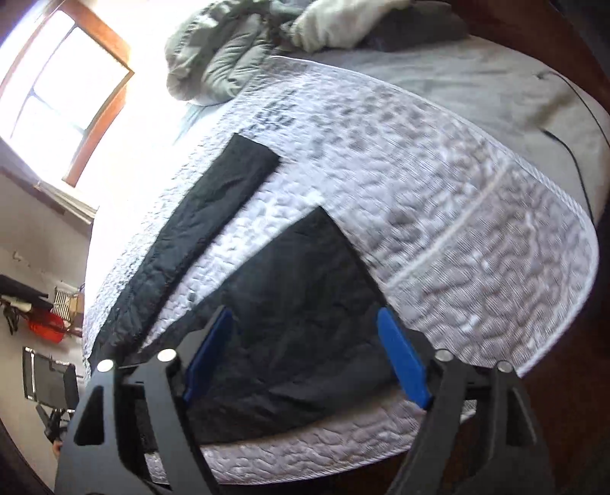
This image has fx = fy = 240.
depth of the spot at (x=281, y=97)
Answer in centimeters. Return JSON.
Answer:
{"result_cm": 45.3}
Length of the straight line joining the spot at (x=138, y=312) and the spot at (x=278, y=410) (centimeters)? Return JSON.
Answer:
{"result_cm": 35.9}
What depth would a depth sensor at the camera report for the spot at (x=431, y=272) (centimeters)? Return JSON.
Answer:
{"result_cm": 20.1}
Tell me whether the spot at (x=223, y=169) is closer to the camera than the spot at (x=308, y=437). Return JSON.
Answer:
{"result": false}
